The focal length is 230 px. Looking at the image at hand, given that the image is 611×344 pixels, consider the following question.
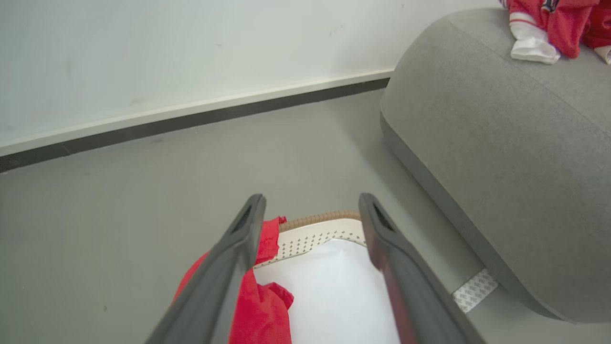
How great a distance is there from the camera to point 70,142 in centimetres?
50.0

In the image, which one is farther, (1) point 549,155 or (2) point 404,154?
(2) point 404,154

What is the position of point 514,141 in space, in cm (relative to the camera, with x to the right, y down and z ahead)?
(30.7, -6.0, 33.1)

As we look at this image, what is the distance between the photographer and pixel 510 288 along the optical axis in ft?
1.378

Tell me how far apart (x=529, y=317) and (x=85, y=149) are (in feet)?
3.415

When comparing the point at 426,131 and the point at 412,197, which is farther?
the point at 412,197

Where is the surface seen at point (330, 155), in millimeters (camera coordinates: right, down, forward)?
(66, -73, 627)

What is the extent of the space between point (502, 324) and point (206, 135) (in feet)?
2.559

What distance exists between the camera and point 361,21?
1.937ft

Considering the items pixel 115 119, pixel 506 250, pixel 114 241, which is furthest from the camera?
pixel 115 119

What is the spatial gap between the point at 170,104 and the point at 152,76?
0.256ft

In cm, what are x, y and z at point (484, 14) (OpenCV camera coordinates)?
(31.6, -29.8, 39.2)

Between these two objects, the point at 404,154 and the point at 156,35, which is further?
the point at 404,154

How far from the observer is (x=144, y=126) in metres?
0.554

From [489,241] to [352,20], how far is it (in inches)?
22.99

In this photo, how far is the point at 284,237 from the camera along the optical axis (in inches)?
13.88

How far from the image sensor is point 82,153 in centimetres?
53.6

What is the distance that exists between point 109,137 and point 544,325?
1.031 m

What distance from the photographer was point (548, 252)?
0.325 m

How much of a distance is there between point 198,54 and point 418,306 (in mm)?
589

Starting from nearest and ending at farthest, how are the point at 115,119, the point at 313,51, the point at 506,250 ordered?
the point at 506,250 → the point at 115,119 → the point at 313,51

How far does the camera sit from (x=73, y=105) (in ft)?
1.495

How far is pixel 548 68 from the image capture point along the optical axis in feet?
1.022
